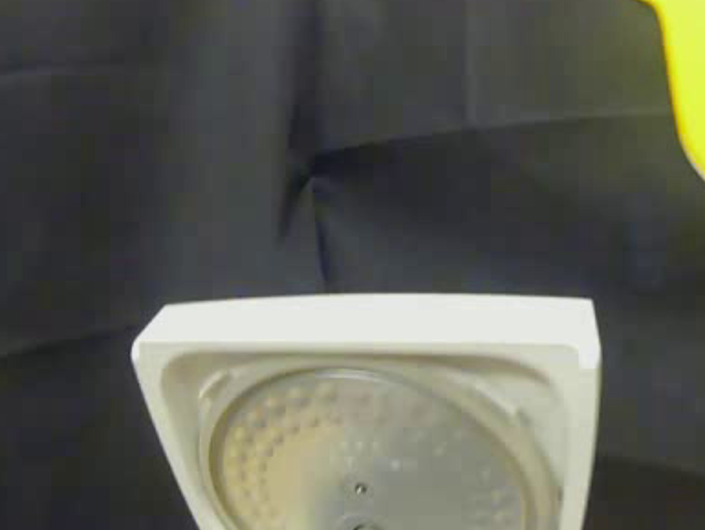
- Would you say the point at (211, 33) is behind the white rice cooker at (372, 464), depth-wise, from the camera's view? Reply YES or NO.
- YES
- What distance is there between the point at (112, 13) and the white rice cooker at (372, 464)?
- 88.1 cm
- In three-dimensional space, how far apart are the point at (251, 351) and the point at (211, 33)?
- 65.2 cm
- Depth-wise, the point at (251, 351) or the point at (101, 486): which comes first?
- The point at (251, 351)
